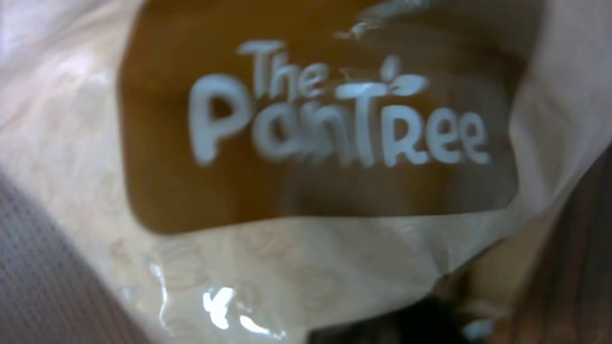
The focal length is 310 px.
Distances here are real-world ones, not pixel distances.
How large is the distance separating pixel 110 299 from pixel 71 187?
0.136ft

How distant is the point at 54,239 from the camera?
97 millimetres

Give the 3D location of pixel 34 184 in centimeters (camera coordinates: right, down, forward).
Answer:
(-7.8, 0.4, 9.0)

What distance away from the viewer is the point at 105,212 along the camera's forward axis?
9.3 cm

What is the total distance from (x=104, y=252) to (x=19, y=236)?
2.6 centimetres

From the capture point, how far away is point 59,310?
10.8 cm

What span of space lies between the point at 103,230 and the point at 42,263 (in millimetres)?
27

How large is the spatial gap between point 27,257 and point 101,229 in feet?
0.097

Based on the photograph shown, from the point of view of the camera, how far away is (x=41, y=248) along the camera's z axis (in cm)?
9.8

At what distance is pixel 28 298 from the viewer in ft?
0.348

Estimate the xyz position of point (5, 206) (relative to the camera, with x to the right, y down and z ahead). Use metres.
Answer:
(-0.089, 0.010, 0.093)

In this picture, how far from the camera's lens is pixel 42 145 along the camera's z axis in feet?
0.283

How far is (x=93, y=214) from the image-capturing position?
0.093 metres

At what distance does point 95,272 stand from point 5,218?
30 mm

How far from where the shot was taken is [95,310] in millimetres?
107

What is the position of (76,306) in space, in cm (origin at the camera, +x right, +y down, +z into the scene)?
(-7.9, 4.6, 10.7)

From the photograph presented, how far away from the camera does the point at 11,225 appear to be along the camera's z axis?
95mm
